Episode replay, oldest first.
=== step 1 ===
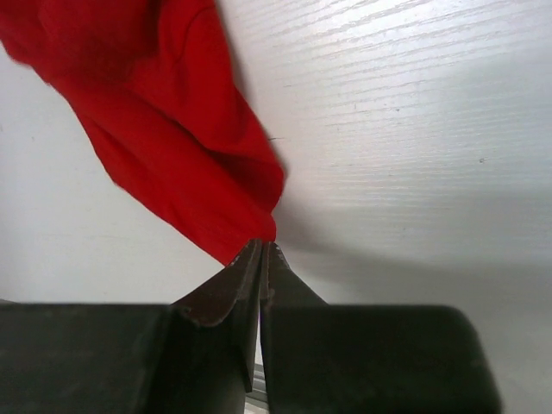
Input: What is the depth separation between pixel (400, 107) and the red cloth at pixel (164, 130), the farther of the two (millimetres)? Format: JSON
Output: {"estimate_mm": 55}
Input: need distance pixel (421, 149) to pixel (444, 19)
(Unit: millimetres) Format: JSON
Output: {"estimate_mm": 53}
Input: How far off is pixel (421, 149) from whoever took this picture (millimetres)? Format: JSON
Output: {"estimate_mm": 153}
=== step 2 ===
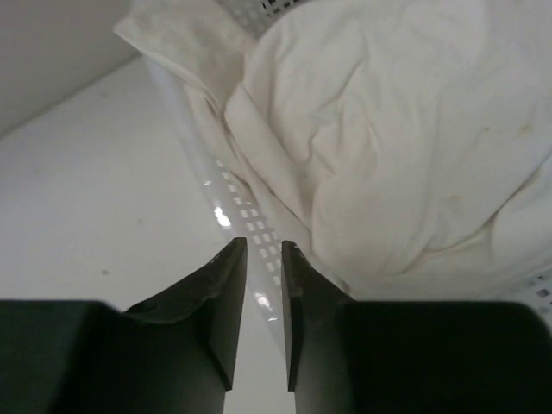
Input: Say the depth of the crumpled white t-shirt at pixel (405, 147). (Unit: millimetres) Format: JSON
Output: {"estimate_mm": 237}
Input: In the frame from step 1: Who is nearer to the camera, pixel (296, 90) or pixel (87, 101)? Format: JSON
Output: {"estimate": "pixel (296, 90)"}
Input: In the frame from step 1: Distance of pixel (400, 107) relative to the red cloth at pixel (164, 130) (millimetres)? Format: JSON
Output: {"estimate_mm": 137}
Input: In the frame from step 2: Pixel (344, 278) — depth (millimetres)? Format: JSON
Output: {"estimate_mm": 243}
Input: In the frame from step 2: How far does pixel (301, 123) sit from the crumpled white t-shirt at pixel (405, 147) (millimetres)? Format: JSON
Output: {"estimate_mm": 80}
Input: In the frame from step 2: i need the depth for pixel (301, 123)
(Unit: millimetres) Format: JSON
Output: {"estimate_mm": 265}
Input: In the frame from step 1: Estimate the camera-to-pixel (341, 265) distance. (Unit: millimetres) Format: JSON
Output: {"estimate_mm": 190}
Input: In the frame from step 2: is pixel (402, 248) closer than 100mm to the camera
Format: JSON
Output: {"estimate": false}
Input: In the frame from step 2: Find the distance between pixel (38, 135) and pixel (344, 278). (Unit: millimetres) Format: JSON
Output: {"estimate_mm": 429}
